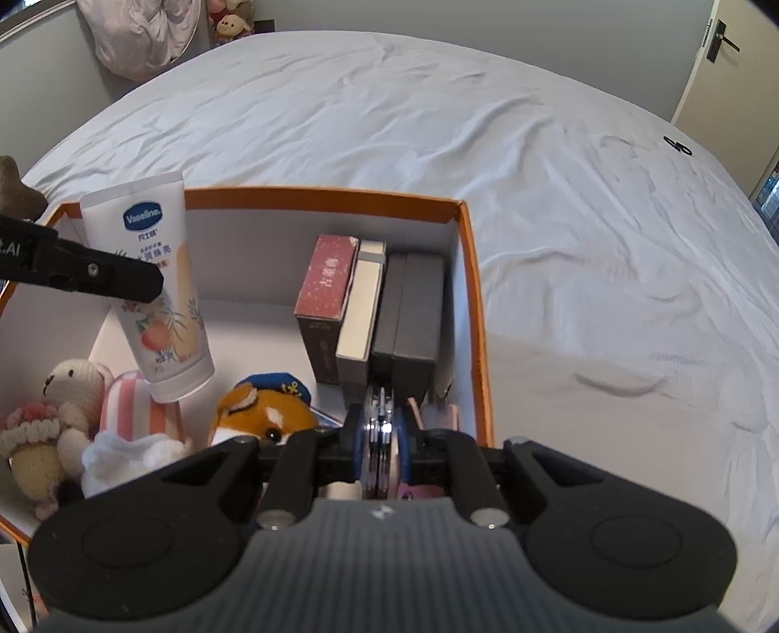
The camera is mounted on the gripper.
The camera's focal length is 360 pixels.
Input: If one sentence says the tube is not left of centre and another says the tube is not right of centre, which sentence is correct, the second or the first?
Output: The second
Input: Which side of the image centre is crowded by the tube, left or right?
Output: Left
